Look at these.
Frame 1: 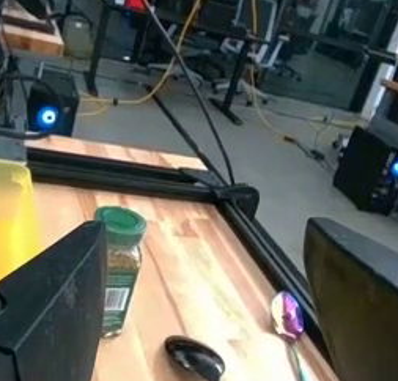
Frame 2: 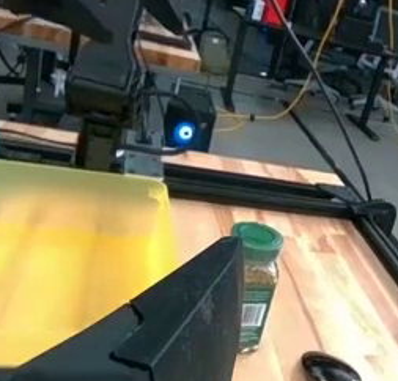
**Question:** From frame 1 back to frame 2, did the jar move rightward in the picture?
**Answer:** yes

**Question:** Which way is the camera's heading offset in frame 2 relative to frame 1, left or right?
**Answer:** left

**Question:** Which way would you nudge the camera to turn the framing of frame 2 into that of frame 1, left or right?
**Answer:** right

